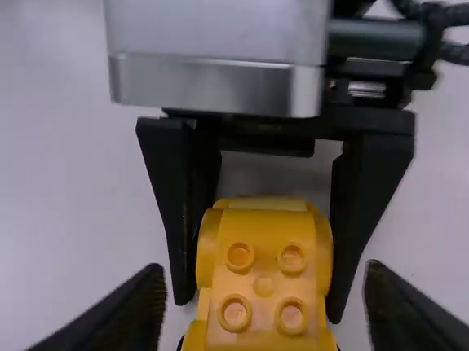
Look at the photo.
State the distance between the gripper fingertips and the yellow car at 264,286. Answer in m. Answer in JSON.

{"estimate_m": 0.002}

